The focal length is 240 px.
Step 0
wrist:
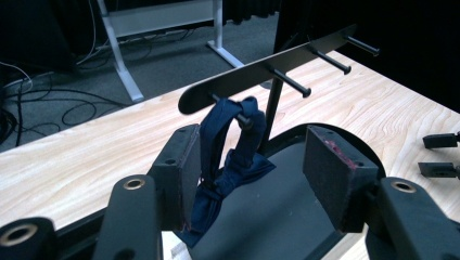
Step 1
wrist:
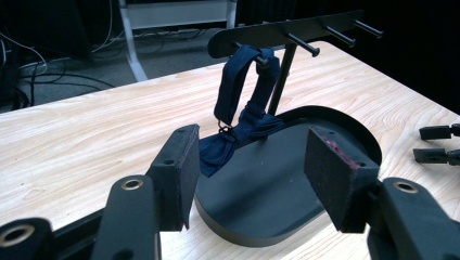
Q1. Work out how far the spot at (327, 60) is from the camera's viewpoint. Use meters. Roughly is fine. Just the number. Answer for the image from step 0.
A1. 0.23

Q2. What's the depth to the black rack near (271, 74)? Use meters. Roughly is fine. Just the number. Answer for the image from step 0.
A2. 0.21

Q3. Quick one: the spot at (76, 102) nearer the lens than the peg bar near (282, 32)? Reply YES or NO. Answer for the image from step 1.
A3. NO

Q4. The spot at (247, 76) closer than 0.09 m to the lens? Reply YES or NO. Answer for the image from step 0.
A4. NO

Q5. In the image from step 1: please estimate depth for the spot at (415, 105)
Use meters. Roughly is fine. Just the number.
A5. 0.50

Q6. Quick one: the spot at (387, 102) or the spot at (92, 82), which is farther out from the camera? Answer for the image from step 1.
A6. spot at (92, 82)

